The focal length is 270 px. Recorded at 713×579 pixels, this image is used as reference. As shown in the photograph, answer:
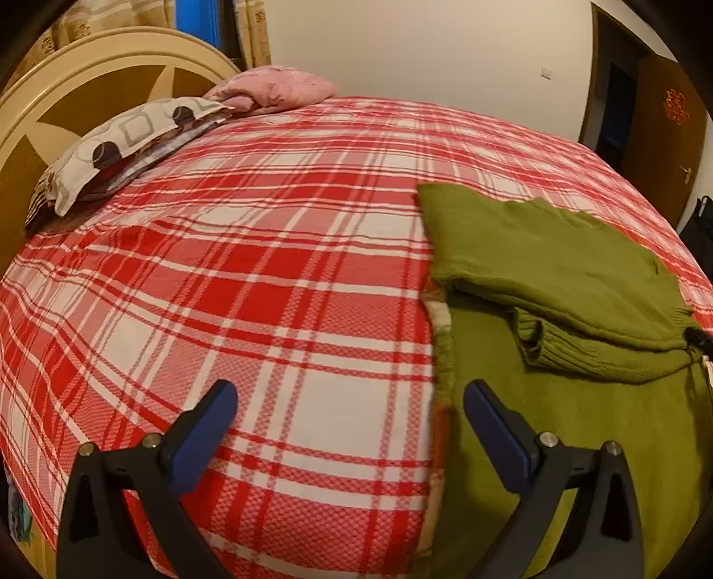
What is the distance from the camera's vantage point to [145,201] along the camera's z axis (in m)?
0.316

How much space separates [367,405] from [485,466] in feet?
0.214

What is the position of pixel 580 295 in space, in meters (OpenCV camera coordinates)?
(0.192, -0.007, 0.165)

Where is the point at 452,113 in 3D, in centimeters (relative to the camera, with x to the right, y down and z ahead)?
(36.6, -66.6, 73.4)

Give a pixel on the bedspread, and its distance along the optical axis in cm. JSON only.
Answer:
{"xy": [268, 276], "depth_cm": 18.6}

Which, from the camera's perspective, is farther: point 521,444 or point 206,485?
point 206,485

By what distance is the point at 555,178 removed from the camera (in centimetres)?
36.5

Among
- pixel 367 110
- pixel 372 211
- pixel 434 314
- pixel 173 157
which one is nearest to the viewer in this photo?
pixel 434 314

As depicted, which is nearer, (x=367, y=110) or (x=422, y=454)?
(x=422, y=454)

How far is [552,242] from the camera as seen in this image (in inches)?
8.43

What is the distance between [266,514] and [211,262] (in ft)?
0.598

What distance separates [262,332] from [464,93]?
203.8 centimetres

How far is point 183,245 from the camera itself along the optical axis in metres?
0.215

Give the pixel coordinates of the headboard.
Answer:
(67, 89)

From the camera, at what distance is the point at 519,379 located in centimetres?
12.4

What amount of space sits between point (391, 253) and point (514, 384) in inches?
4.96

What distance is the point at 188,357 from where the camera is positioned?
142 mm

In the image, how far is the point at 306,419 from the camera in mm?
121

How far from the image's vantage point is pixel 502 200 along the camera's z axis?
28.2 centimetres
